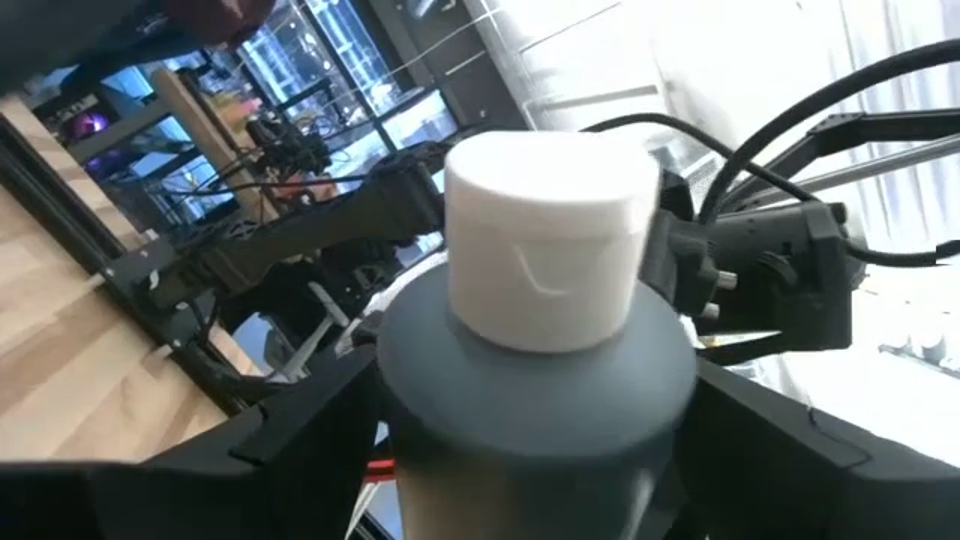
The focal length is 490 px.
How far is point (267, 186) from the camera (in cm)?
178.6
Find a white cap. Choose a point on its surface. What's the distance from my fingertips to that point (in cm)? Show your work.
Where the fingertips would meet: pixel (528, 359), depth ~ 11.0 cm
White cap: pixel (551, 192), depth ~ 6.4 cm
Forward = object depth - fingertip depth = 6.4 - 11.0 = -4.6 cm
Right of the fingertips ~ -0.1 cm
Down from the fingertips ~ -3.0 cm
Straight-line distance = sqrt(forward**2 + right**2 + down**2) = sqrt((-4.6)**2 + (-0.1)**2 + (-3.0)**2) = 5.5 cm
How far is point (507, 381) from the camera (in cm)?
7.3
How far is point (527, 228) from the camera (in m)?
0.065
